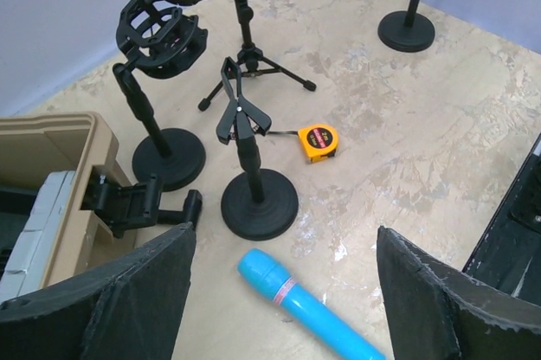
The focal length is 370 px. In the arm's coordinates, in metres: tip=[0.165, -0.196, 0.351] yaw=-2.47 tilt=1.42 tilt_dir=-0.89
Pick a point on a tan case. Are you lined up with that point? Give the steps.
Tan case: at (5, 151)
Where the gripper would land, going straight down: (304, 351)
Offset right in the picture ≈ -0.339 m
Offset up in the picture ≈ 0.186 m
Picture right, in the arm's axes = (cos(yaw), sin(yaw)) = (cos(-2.47), sin(-2.47)) = (-0.783, -0.622)
Picture up, in the arm's axes = (-sin(yaw), cos(yaw)) = (0.622, -0.783)
Move = offset right · picture right + offset up · picture up = -0.339 · (-0.783, -0.622) + 0.186 · (0.622, -0.783) = (0.381, 0.065) m
Goal = tip + move = (0.165, -0.196) + (0.381, 0.065) = (0.546, -0.131) m
Length of the move = √(0.381² + 0.065²) = 0.387 m
Lined up (within 0.02 m)? 0.387 ≥ 0.02, so no
